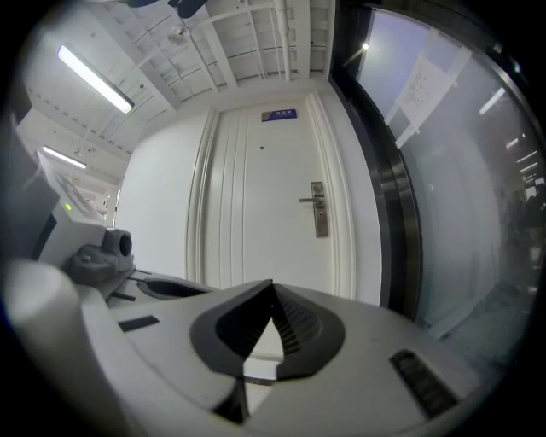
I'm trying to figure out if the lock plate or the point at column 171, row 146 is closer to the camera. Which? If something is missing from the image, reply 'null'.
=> lock plate
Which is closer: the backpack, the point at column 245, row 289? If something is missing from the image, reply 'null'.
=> null
